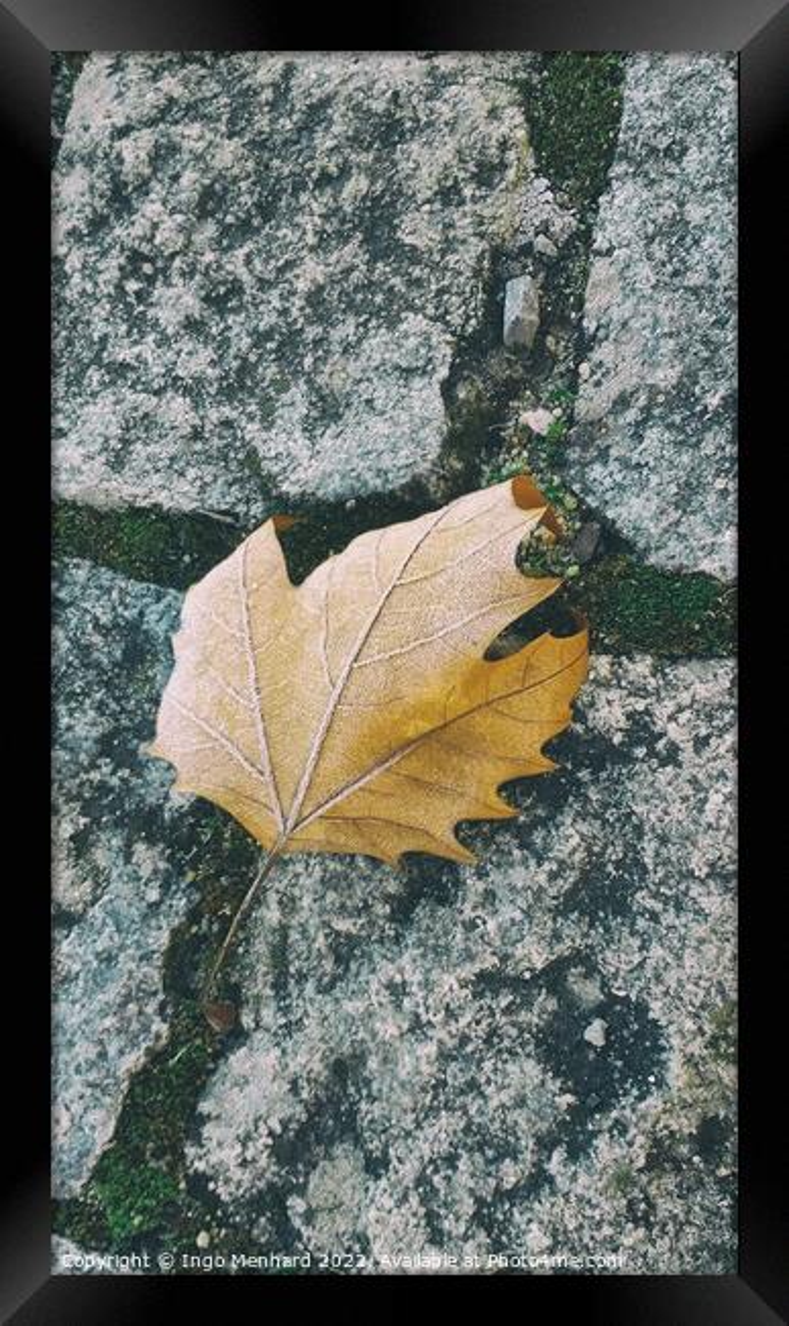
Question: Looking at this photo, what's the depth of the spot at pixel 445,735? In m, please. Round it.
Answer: about 0.31 m

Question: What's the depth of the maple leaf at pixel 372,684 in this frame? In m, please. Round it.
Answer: about 0.31 m

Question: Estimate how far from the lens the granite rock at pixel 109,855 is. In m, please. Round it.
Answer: about 0.34 m

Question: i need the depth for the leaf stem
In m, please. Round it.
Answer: about 0.33 m

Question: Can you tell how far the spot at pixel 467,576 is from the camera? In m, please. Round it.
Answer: about 0.31 m

